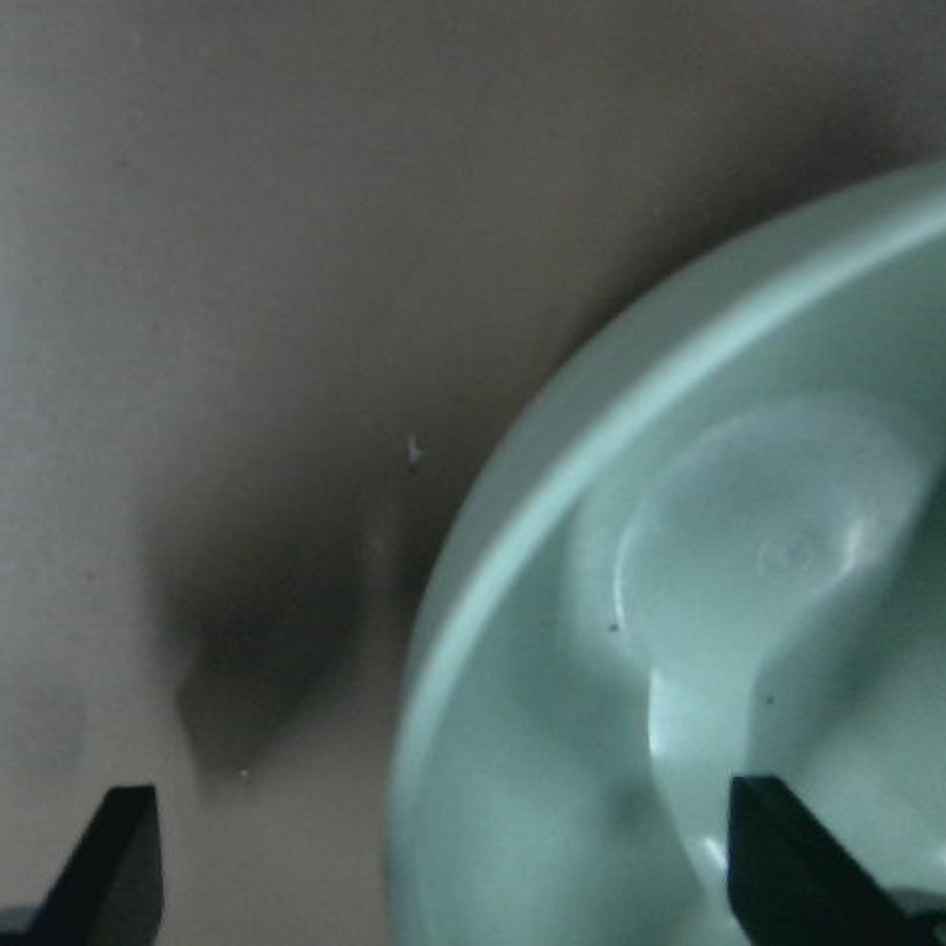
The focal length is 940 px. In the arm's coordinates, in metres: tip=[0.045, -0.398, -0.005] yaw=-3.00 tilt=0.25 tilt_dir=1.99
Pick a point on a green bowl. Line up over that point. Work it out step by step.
Green bowl: at (723, 562)
Going straight down, the gripper lands at: (434, 787)
Gap right in the picture ≈ 0.043 m
Gap up in the picture ≈ 0.045 m
Picture right, in the arm's axes = (cos(yaw), sin(yaw)) = (cos(-3.00), sin(-3.00)) = (-0.990, -0.141)
Picture up, in the arm's axes = (-sin(yaw), cos(yaw)) = (0.141, -0.990)
Move = gap right · picture right + gap up · picture up = 0.043 · (-0.990, -0.141) + 0.045 · (0.141, -0.990) = (-0.036, -0.051) m
Goal = tip + move = (0.045, -0.398) + (-0.036, -0.051) = (0.009, -0.449) m
Length of the move = √((-0.036)² + (-0.051)²) = 0.062 m
Already lined up (within 0.02 m)? 0.062 ≥ 0.02, so no
